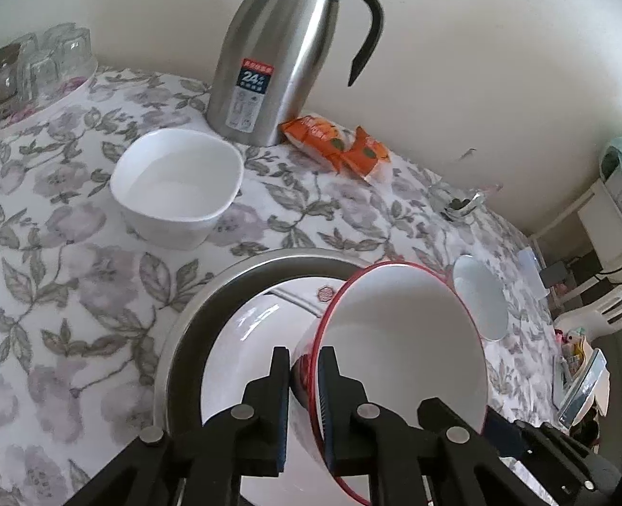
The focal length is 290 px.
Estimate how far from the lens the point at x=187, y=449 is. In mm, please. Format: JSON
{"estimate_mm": 60}
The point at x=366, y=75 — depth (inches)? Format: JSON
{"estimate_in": 16.8}
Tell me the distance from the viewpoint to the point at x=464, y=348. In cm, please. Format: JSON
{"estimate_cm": 13.7}
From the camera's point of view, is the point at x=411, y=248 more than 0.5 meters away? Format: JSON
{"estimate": false}
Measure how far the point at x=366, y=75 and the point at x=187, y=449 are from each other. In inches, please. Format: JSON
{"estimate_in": 20.7}
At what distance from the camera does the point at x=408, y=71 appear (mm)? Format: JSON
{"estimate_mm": 409}
